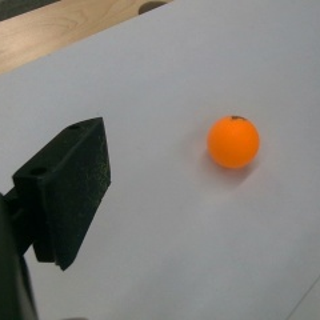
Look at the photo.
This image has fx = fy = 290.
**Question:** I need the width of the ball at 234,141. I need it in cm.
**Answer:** 3.9

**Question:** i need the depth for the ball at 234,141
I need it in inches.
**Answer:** 8.2

